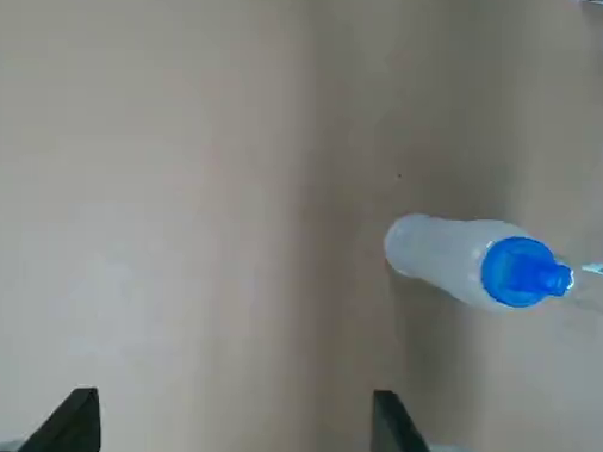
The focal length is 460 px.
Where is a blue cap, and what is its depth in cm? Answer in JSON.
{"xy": [521, 273], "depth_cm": 39.2}
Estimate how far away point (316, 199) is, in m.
0.63
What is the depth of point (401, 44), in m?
0.62
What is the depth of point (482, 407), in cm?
67.5
